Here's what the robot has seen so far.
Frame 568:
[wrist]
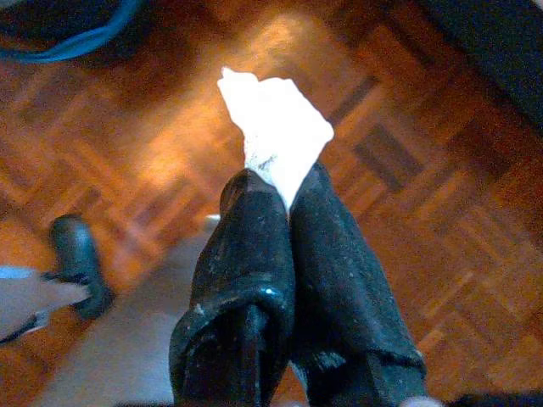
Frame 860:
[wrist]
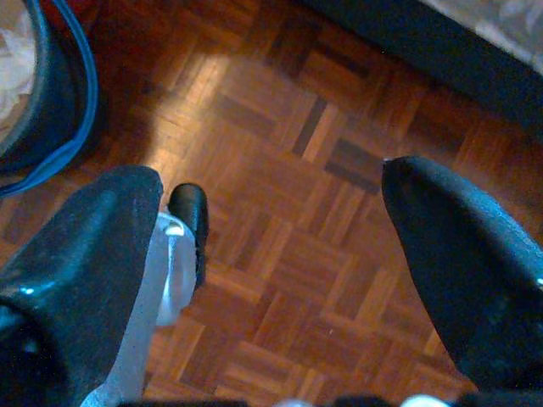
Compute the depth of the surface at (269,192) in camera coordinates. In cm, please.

The image puts the surface at (269,192) at a depth of 66.2cm.

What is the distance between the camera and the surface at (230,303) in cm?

The camera depth at the surface at (230,303) is 67.2cm.

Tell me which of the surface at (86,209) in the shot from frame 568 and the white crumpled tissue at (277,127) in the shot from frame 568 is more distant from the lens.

Of the surface at (86,209) in the shot from frame 568 and the white crumpled tissue at (277,127) in the shot from frame 568, the more distant from the viewpoint is the surface at (86,209) in the shot from frame 568.

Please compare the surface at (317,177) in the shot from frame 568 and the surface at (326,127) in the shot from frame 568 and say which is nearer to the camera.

The surface at (317,177) in the shot from frame 568 and the surface at (326,127) in the shot from frame 568 differ in depth, and the closer of them is the surface at (317,177) in the shot from frame 568.

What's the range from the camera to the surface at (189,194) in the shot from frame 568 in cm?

The image puts the surface at (189,194) in the shot from frame 568 at a depth of 63.5cm.

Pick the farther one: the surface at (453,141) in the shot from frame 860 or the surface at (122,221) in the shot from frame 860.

Between the surface at (453,141) in the shot from frame 860 and the surface at (122,221) in the shot from frame 860, the more distant from the lens is the surface at (453,141) in the shot from frame 860.

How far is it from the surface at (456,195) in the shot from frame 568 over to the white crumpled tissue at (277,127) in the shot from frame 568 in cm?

The surface at (456,195) in the shot from frame 568 and the white crumpled tissue at (277,127) in the shot from frame 568 are 66.9cm apart.

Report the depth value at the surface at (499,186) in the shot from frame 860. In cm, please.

The camera is separated from the surface at (499,186) in the shot from frame 860 by 73.2cm.

